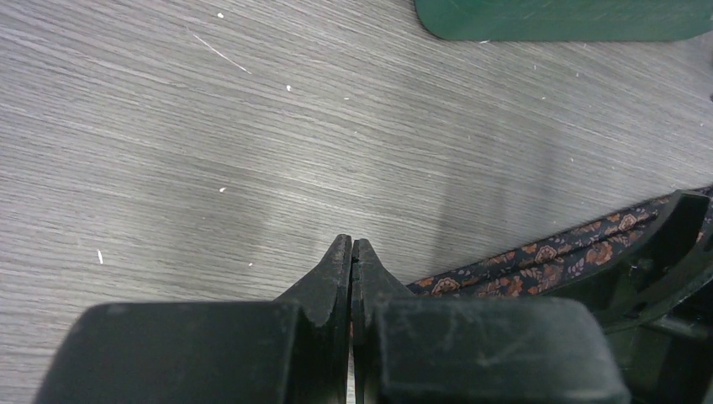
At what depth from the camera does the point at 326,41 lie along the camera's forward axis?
22.8 centimetres

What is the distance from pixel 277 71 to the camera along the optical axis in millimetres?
217

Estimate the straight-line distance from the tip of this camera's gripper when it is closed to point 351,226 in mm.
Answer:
78

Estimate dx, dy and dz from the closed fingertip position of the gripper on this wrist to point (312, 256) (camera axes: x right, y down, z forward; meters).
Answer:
(-0.024, 0.013, 0.069)

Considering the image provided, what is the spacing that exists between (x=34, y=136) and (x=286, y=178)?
12.6 cm

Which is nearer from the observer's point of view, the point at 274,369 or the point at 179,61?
the point at 274,369

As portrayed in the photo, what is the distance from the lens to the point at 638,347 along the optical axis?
0.133 m

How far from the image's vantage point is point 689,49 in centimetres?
33.3

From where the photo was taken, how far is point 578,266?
0.884 ft

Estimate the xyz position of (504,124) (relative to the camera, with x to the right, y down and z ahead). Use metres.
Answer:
(0.110, -0.058, 0.266)

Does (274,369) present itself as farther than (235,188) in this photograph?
No

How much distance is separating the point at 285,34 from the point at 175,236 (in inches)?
5.29

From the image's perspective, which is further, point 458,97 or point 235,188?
point 458,97

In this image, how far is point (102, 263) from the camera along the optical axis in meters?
0.186

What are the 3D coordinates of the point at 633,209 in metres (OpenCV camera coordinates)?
(0.230, 0.004, 0.298)

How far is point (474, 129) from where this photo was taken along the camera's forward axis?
0.846 ft

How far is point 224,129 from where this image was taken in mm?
207

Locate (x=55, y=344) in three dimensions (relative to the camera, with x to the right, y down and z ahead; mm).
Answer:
(-149, 69, 178)

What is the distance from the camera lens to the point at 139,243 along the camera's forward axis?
19.1cm

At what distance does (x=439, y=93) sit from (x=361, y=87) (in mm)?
56

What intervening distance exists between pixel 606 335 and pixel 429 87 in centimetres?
17.7

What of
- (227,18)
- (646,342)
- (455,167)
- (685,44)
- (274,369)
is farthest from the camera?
(685,44)

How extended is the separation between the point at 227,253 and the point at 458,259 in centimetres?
15.0

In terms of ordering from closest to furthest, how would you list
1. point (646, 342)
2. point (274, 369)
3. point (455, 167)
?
1. point (274, 369)
2. point (646, 342)
3. point (455, 167)

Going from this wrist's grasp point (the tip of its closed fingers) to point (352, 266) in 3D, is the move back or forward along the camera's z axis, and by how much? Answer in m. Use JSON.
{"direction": "back", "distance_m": 0.040}

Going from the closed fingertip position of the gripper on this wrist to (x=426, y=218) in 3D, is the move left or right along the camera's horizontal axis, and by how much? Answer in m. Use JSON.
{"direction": "right", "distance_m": 0.050}

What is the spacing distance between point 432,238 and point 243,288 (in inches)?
4.88
